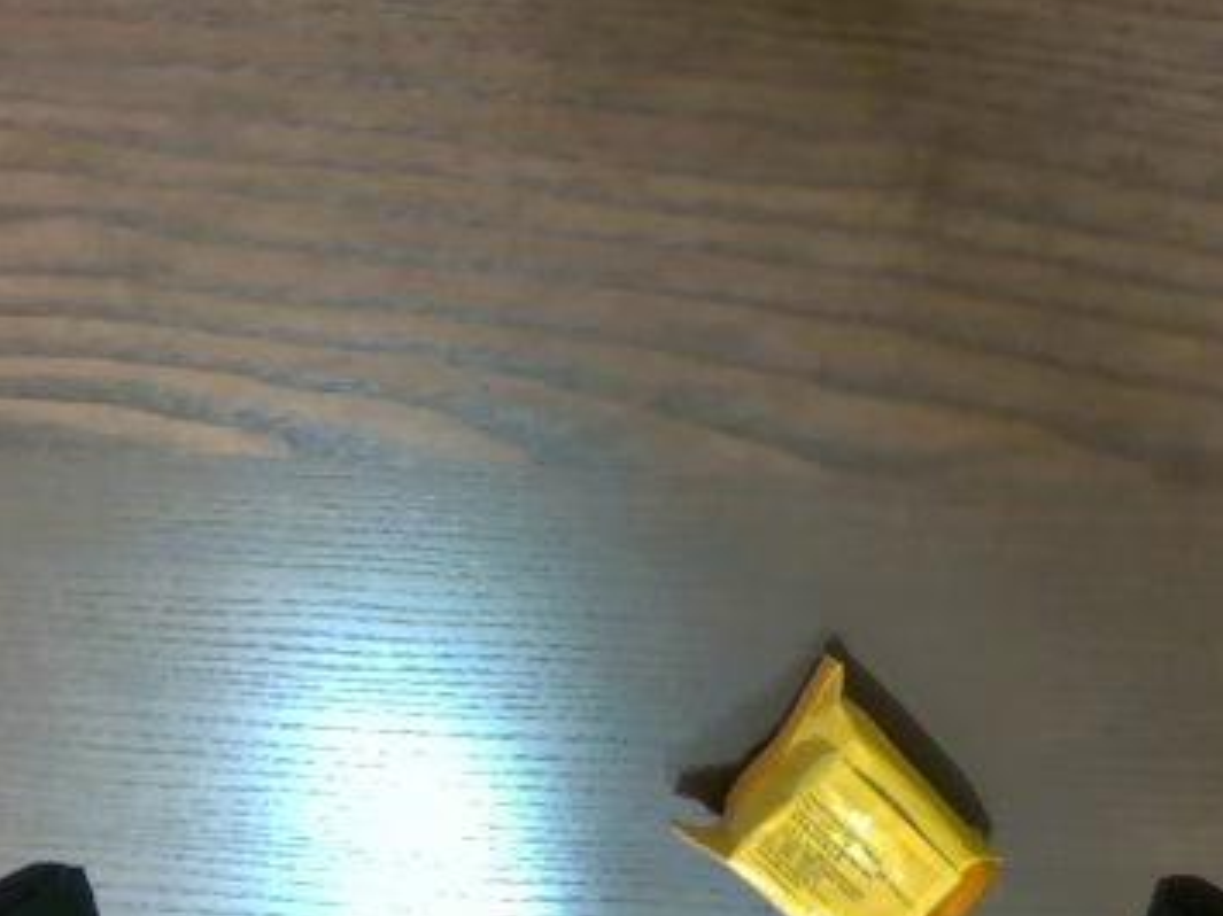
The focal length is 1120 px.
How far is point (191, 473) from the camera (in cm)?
27.7
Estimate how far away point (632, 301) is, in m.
0.272
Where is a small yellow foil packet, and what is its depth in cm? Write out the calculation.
Position in the image: (842, 835)
Edges: (770, 899), (917, 774)
Size in pixels = √((917 - 770)² + (899 - 774)²) = 193 px
True size ≈ 4.8 cm
Distance = focal length × true size / size in pixels = 1120 × 4.8 / 193 = 27.9 cm
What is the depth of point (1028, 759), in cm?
30.3
